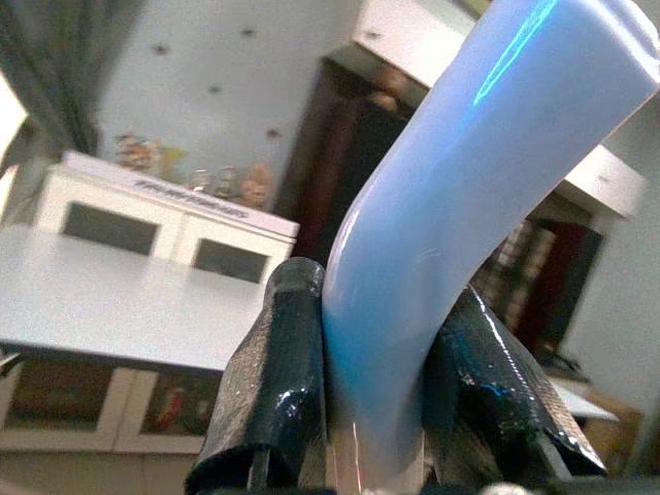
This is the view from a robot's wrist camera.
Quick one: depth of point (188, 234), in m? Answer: ~1.076 m
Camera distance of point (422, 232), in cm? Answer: ~6.3 cm
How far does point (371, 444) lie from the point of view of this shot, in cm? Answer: ~7.7 cm
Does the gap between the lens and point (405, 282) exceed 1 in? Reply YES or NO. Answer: YES
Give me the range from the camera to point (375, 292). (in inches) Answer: ~2.6 in
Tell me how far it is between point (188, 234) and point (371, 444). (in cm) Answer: ~106.7 cm
